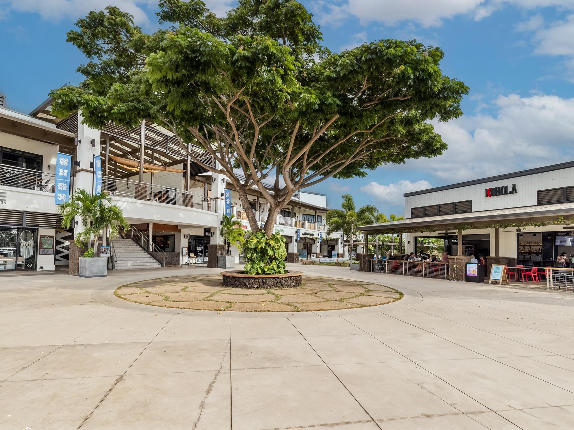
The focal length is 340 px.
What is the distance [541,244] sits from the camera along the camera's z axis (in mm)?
18838

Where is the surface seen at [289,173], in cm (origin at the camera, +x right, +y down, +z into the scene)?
(7, -166, 1373)

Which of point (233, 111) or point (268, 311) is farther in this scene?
point (233, 111)

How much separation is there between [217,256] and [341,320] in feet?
52.5

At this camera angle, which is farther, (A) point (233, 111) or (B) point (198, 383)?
(A) point (233, 111)

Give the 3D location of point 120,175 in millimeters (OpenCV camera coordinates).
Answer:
(-15863, -3773, 31832)

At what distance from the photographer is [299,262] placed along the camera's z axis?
112ft

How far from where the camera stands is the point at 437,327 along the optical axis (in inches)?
264

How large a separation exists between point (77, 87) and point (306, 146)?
7953 millimetres

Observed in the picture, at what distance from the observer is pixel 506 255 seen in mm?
19387

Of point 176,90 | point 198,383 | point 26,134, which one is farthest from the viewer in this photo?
point 26,134

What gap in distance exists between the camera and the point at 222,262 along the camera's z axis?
71.6ft

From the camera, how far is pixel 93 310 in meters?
7.61

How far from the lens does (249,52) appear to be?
7.99m

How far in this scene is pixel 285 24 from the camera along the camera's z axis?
33.7 feet

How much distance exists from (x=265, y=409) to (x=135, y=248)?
21944 millimetres

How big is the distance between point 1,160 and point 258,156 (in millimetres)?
13304

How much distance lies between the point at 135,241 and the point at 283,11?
1946 cm

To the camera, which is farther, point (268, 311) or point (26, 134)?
point (26, 134)

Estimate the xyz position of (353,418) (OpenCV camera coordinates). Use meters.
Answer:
(0.59, 1.82, 3.07)

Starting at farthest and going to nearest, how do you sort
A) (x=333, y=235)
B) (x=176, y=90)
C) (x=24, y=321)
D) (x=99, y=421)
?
(x=333, y=235) → (x=176, y=90) → (x=24, y=321) → (x=99, y=421)

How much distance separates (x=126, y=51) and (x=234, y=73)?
582 centimetres

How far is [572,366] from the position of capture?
4706mm
